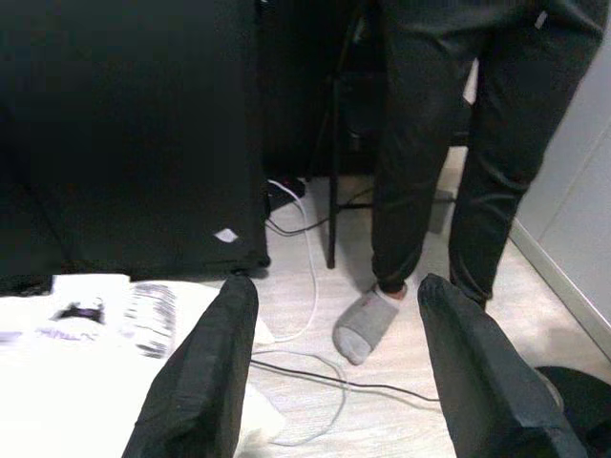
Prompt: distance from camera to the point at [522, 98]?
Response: 65.4 cm

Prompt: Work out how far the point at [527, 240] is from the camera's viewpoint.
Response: 122.0 cm

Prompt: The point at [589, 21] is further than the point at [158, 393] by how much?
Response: 51.4 cm

